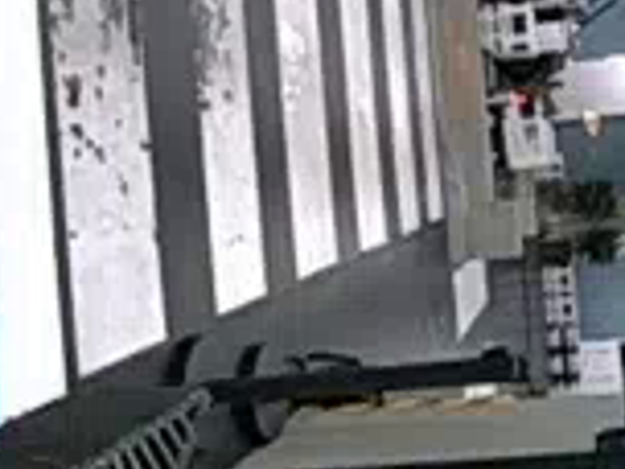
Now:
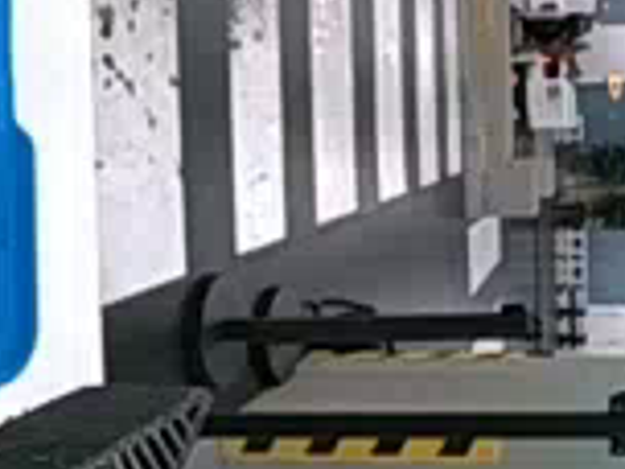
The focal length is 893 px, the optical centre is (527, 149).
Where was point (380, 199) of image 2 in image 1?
[362, 249]
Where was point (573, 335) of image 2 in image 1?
[566, 373]
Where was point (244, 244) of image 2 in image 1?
[225, 304]
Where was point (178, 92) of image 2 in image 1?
[150, 156]
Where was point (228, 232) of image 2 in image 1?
[207, 293]
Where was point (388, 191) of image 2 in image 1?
[369, 240]
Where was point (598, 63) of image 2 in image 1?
[573, 100]
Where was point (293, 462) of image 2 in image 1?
out of view
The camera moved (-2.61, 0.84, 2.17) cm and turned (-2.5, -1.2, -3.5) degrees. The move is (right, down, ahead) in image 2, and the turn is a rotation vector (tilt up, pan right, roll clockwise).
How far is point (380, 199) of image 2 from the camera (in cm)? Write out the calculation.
Match in image 1: (362, 249)
Lens distortion: small
Corrected for the turn = (362, 249) rotated by (2.5, 1.2, 3.5) degrees = (377, 200)
Shift in x = 377 - 380 = -3 px, too small to triangulate
Estimated depth ≈ 437.8 cm
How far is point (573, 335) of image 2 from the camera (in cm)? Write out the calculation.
Match in image 1: (566, 373)
Lens distortion: small
Corrected for the turn = (566, 373) rotated by (2.5, 1.2, 3.5) degrees = (572, 335)
Shift in x = 572 - 573 = -1 px, too small to triangulate
Estimated depth ≈ 1183.1 cm
